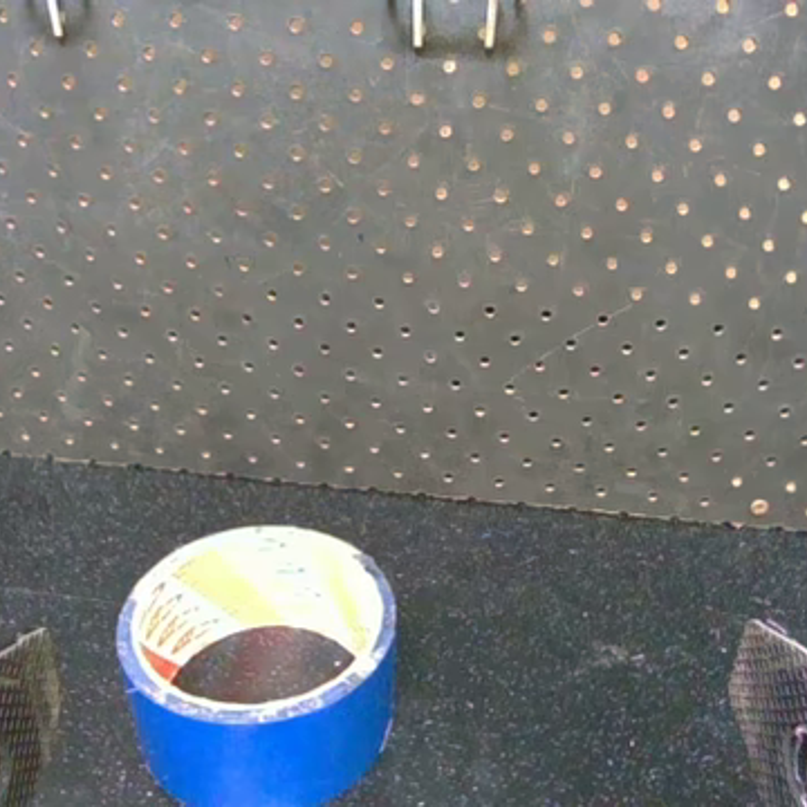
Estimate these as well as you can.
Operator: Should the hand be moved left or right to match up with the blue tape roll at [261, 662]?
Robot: Left
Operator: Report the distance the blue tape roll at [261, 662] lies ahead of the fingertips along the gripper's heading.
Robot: 0.127 m
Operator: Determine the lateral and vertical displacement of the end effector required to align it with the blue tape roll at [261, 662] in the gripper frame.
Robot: Left 0.055 m, down 0.143 m
